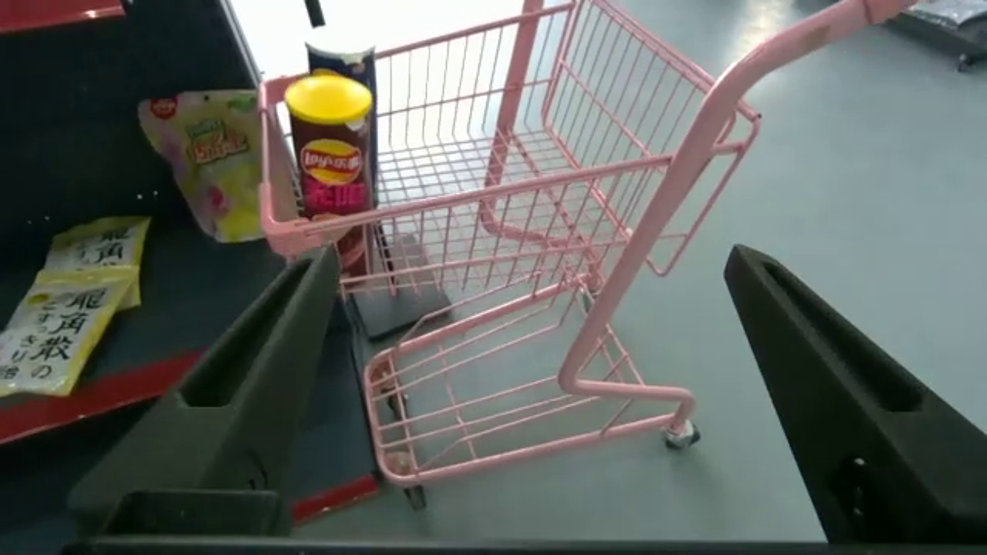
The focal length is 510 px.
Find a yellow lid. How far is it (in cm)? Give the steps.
Location: (327, 99)
Edges: (286, 99), (372, 99)
Size in pixels = 372 − 286 = 86 px
Actual size ≈ 6.7 cm
Distance from the camera = focal length × actual size / size in pixels = 510 × 6.7 / 86 = 39.7 cm
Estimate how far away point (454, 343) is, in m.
1.20
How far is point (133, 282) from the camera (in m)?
0.67
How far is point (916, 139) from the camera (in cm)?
171.0
